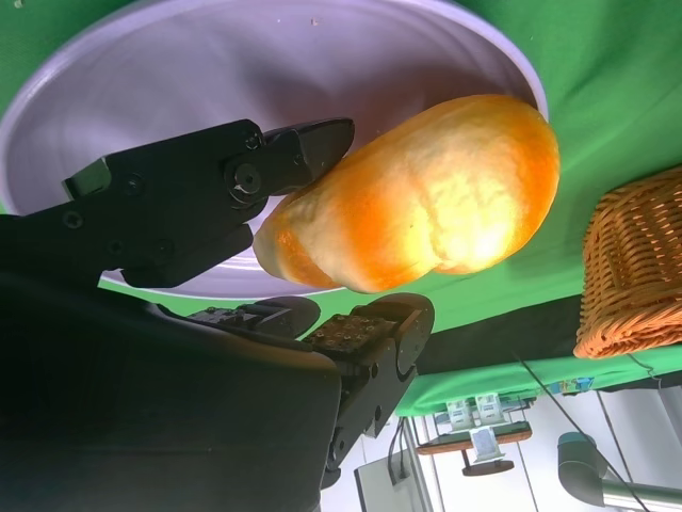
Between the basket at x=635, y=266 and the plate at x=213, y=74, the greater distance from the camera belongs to the basket.
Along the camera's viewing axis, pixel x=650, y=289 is 0.209 m out.
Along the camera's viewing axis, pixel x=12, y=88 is 0.121 m out.
